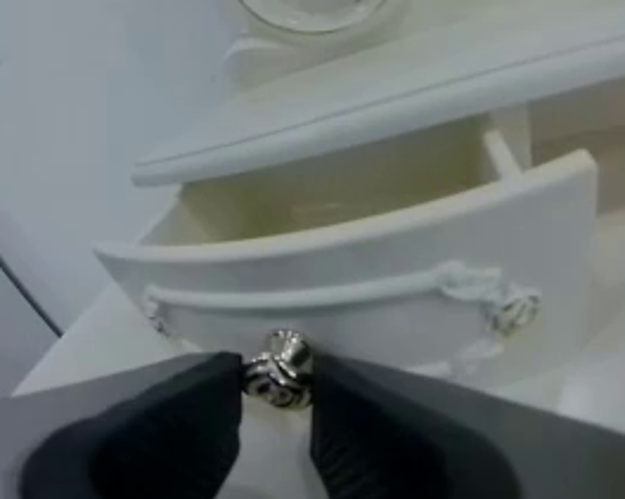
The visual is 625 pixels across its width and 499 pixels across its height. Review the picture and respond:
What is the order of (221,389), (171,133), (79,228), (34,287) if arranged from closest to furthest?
1. (221,389)
2. (171,133)
3. (79,228)
4. (34,287)

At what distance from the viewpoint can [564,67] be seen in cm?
8.6

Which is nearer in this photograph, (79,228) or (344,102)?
(344,102)

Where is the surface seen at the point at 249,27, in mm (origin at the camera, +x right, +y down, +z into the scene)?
(-42, -152, 211)

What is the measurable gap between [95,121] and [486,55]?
0.403m

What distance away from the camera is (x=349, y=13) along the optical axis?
193mm

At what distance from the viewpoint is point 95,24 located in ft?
0.887

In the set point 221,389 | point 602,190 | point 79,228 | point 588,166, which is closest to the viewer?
point 588,166

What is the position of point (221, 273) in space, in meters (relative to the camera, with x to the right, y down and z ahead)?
(-0.029, 0.008, 0.112)

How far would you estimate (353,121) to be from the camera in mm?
109

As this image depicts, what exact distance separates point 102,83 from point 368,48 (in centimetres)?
28.6

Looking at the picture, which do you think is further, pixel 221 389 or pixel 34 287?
pixel 34 287

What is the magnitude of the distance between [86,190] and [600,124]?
54.7cm

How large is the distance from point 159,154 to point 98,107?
261mm

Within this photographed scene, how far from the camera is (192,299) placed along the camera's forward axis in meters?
0.120

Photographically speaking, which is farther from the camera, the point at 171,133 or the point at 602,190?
the point at 171,133

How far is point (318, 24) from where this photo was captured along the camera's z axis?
200 mm

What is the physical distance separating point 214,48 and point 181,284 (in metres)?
0.236

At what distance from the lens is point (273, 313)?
11.5cm

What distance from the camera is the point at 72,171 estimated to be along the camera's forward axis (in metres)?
0.411

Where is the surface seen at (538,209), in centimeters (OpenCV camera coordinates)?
(5.8, -0.8, 8.4)

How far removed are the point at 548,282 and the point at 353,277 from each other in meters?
0.056

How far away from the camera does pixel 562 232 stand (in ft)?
0.282
